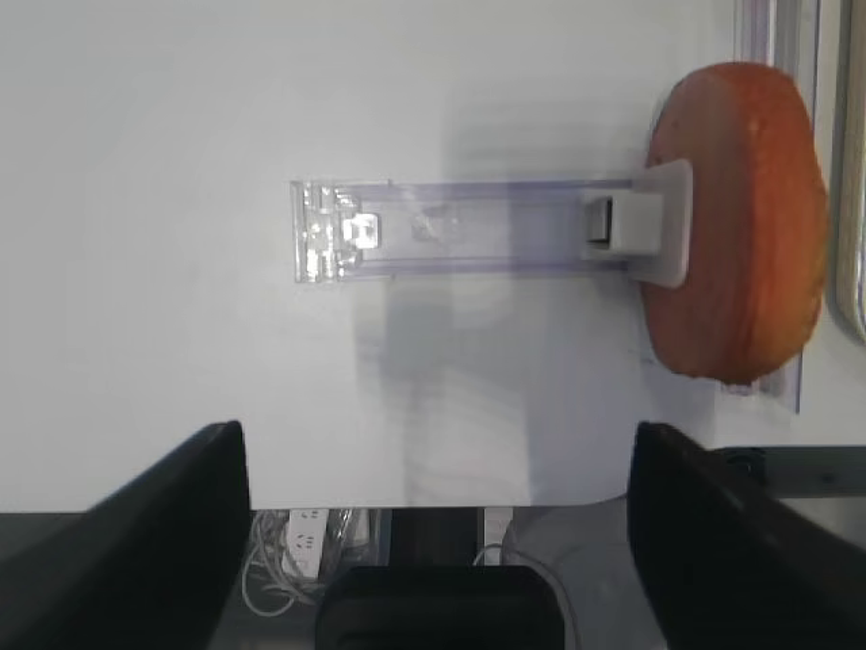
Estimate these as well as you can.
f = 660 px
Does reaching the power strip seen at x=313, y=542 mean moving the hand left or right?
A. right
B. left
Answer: B
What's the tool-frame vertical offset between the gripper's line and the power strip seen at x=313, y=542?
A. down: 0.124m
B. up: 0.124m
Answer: A
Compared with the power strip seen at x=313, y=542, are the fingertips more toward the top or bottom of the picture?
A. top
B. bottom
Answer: A
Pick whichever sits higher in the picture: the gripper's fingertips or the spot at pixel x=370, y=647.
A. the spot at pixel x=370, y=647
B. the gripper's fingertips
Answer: B
